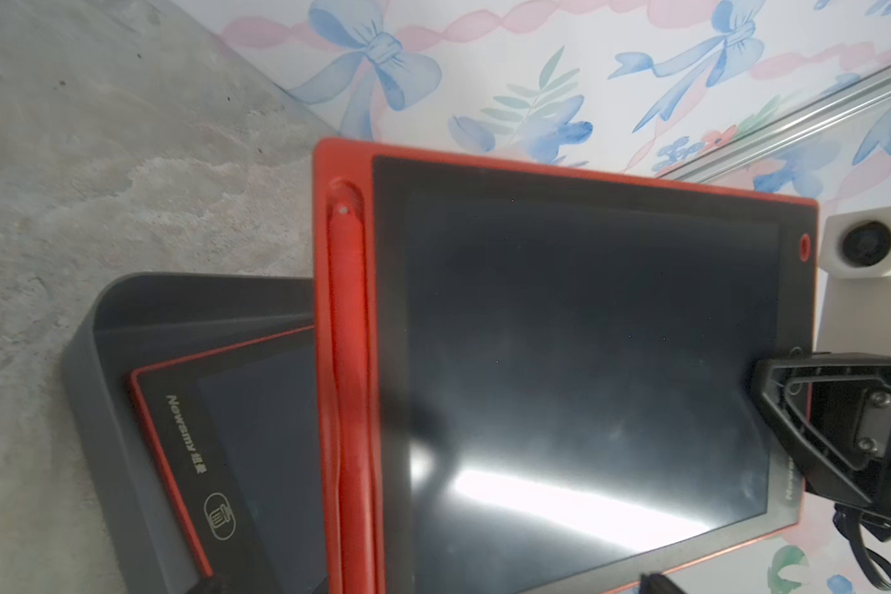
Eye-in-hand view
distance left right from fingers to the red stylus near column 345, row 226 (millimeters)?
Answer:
left: 24 millimetres
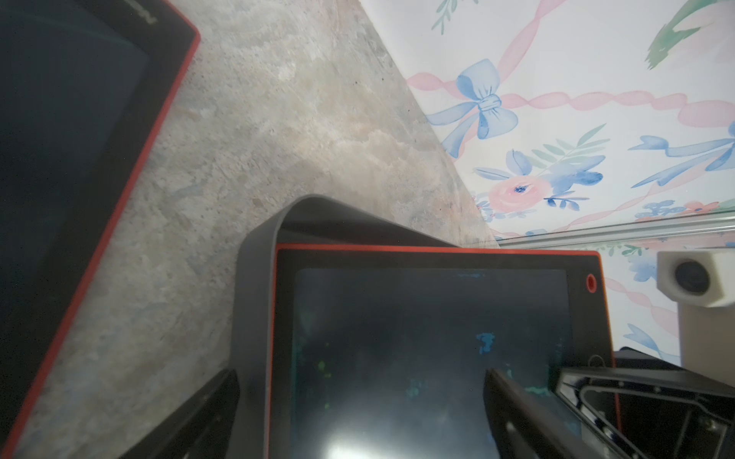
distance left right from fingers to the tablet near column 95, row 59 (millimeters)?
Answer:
left: 96 millimetres
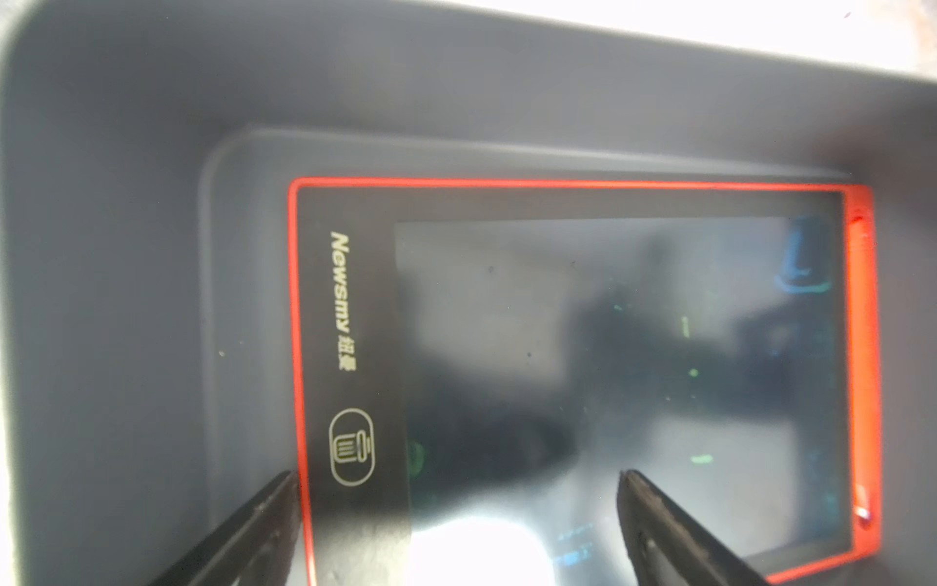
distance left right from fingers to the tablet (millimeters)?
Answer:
right: 33 millimetres
